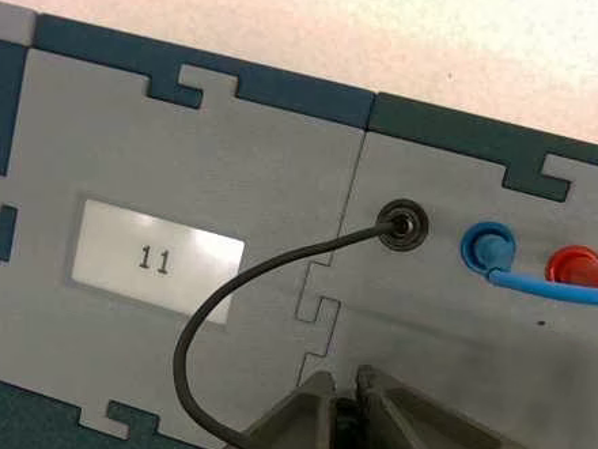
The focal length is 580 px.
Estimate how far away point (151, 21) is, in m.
0.248
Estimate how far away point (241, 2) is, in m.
0.241
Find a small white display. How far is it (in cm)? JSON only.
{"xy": [152, 260], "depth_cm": 16.9}
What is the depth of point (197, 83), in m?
0.160
